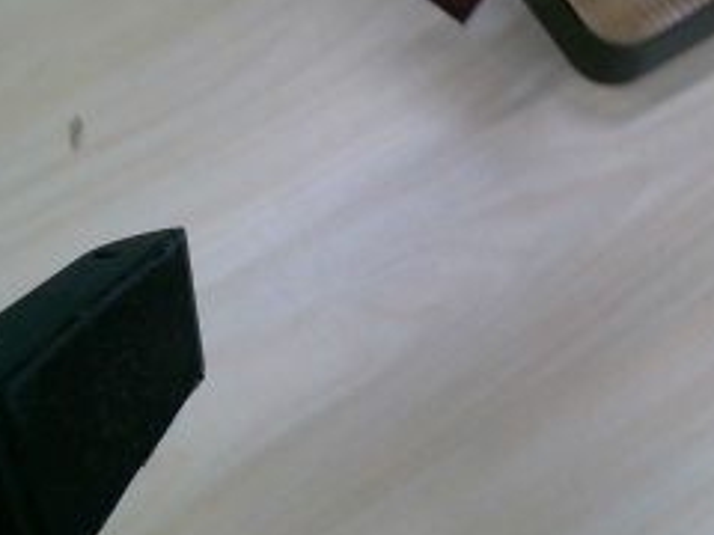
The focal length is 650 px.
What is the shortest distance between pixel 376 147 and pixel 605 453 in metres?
0.14

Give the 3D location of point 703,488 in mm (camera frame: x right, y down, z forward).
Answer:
(117, 76, 204)

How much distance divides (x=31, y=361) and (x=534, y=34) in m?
0.24

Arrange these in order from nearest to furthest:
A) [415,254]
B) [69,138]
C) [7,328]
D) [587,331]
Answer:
[7,328] → [587,331] → [415,254] → [69,138]

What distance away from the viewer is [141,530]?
0.24m

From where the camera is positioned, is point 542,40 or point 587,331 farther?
point 542,40

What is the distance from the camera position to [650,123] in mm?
239

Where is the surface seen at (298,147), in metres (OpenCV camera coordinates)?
(-0.022, -0.049, 0.270)

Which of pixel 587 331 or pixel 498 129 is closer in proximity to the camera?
pixel 587 331

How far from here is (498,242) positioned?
0.24 metres

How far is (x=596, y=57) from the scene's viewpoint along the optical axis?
0.760ft

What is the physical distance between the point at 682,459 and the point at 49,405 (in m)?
0.20

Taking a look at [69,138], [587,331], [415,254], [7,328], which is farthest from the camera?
[69,138]

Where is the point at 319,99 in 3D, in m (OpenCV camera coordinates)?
(-0.014, -0.070, 0.274)

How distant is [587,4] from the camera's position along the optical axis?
24.9 centimetres

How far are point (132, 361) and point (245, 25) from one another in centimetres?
23.9

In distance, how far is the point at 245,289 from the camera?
25.9cm

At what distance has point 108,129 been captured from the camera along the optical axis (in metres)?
0.29

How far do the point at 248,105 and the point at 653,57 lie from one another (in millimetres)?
165

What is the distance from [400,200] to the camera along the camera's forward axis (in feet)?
0.83

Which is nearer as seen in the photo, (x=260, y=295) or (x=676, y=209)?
(x=676, y=209)

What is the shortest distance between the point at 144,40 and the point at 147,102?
0.03 metres

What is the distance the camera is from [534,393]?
0.736 feet
